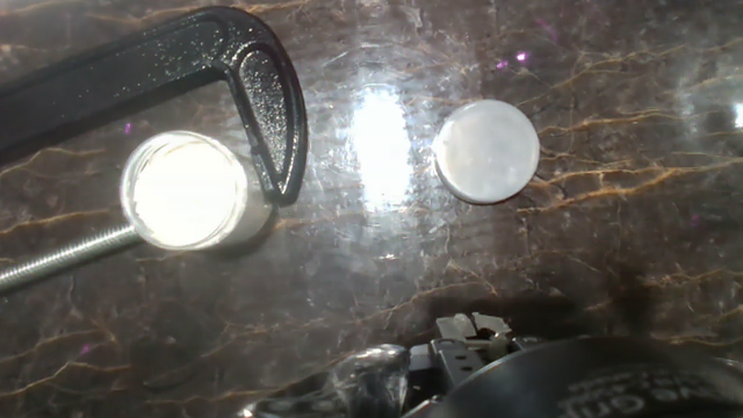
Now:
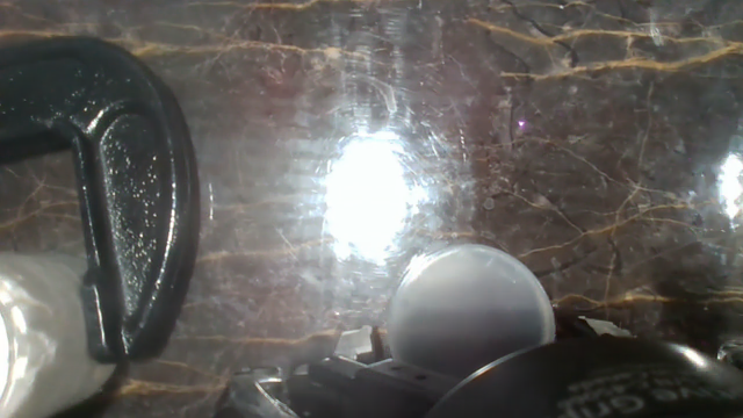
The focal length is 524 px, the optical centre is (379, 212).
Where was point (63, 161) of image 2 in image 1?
[212, 90]
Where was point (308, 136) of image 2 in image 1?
[367, 50]
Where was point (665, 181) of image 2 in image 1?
[601, 46]
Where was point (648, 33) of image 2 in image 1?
out of view
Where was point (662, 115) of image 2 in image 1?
[593, 4]
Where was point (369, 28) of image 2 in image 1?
out of view
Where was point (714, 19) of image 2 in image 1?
out of view
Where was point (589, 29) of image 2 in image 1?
out of view
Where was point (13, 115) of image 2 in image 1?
[180, 62]
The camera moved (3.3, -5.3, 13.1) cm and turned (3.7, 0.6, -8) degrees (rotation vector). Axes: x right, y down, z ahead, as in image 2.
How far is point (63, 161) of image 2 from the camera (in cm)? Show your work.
Match in image 1: (212, 90)
Lens distortion: small
With the camera's turn undone = (212, 90) rotated by (-3.7, -0.6, 8) degrees = (224, 103)
Disparity in x = 224 - 63 = 161 px
Pixels from centre = 224 - 379 = -155 px
Depth = (focal length * move right - pixels from centre * move ahead) / disparity = (524 * 3.3 - (-155) * 13.1) / 161 = (1729.2 - (-2030.5)) / 161 = 3759.7 / 161 = 23.4 cm
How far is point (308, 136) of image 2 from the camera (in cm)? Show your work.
Match in image 1: (367, 50)
Lens distortion: small
With the camera's turn undone = (367, 50) rotated by (-3.7, -0.6, 8) degrees = (382, 86)
Disparity in x = 382 - 308 = 74 px
Pixels from centre = 382 - 379 = 3 px
Depth = (focal length * move right - pixels from centre * move ahead) / disparity = (524 * 3.3 - 3 * 13.1) / 74 = (1729.2 - 39.3) / 74 = 1689.9 / 74 = 22.8 cm
